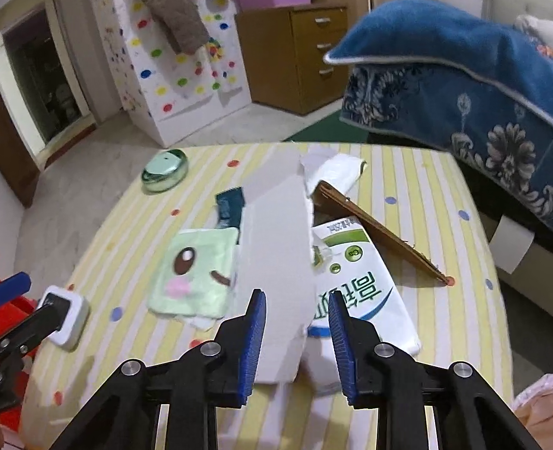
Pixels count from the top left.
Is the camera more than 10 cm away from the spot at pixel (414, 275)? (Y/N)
Y
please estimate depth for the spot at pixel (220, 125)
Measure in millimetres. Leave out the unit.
1414
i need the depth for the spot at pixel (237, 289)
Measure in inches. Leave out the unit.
7.6
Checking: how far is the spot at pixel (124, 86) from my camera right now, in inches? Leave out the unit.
52.3
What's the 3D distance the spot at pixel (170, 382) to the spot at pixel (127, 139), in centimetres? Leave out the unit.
200.6
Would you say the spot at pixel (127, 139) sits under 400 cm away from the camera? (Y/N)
Y
